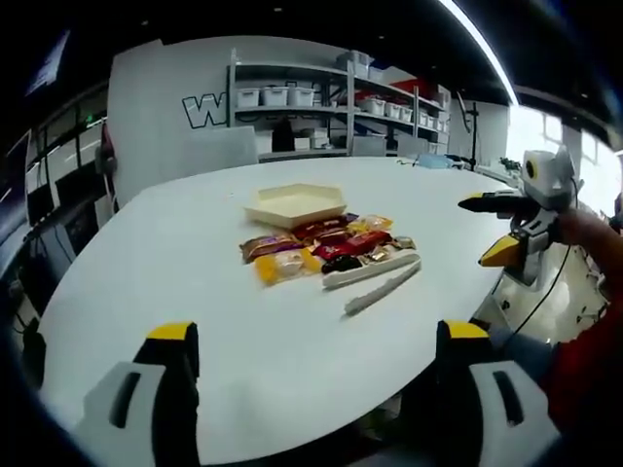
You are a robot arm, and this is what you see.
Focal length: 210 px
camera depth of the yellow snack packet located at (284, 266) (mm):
242
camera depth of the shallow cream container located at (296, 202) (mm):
468
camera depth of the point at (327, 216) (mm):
360
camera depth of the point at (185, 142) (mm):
929
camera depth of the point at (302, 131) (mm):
2627
